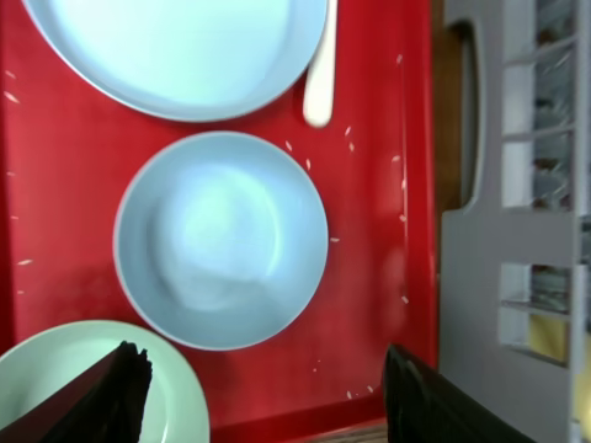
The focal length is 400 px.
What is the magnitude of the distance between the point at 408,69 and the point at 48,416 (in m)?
0.319

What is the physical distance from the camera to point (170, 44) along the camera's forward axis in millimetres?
244

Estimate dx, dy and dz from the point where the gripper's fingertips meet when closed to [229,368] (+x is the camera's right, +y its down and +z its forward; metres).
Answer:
(-0.036, 0.065, 0.171)

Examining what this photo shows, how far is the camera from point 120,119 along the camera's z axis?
23.7 cm

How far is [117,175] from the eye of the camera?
0.778 feet

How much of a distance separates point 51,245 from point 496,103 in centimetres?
30.9

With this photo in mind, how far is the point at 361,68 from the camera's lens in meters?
0.300

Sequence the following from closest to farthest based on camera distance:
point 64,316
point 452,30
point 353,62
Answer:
point 64,316 → point 353,62 → point 452,30

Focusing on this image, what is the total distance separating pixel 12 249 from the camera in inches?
8.47

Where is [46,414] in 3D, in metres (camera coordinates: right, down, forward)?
(-0.039, 0.030, 0.059)

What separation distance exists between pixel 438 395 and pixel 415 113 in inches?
10.85

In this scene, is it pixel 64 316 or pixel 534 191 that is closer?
pixel 64 316

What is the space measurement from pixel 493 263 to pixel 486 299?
0.088ft

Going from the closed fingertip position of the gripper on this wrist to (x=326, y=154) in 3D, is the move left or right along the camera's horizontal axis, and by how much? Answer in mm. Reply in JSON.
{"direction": "right", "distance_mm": 30}

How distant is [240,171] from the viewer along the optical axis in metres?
0.252

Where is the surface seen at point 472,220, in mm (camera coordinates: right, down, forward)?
(131, 0, 309)

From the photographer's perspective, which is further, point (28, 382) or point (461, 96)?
point (461, 96)

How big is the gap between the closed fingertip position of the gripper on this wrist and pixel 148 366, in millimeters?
29

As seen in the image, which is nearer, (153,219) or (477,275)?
(153,219)

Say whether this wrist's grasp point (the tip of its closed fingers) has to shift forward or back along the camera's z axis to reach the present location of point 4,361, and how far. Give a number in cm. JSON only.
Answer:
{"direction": "forward", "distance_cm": 8.3}

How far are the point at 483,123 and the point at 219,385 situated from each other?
0.863ft

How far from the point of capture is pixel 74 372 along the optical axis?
0.221 meters

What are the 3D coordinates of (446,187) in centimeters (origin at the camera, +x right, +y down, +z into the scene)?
(12.3, -2.8, 33.6)

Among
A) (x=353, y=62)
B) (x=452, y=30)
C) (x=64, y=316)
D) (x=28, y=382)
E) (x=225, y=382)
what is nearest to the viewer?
(x=28, y=382)

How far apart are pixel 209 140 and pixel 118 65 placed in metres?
0.078

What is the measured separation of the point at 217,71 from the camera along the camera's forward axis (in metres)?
0.255

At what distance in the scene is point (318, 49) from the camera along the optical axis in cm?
27.8
